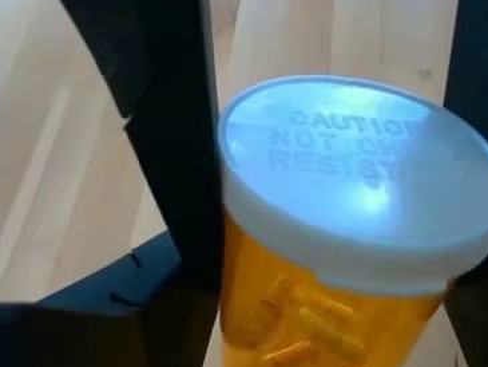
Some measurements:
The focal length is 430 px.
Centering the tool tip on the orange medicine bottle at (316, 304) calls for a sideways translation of 0.6 cm to the left.
